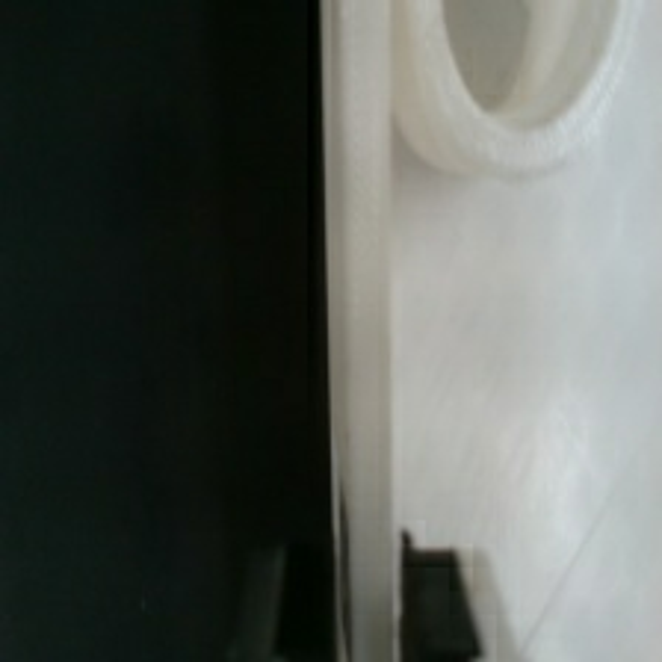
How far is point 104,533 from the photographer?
0.145 m

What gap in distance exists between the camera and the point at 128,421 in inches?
5.58
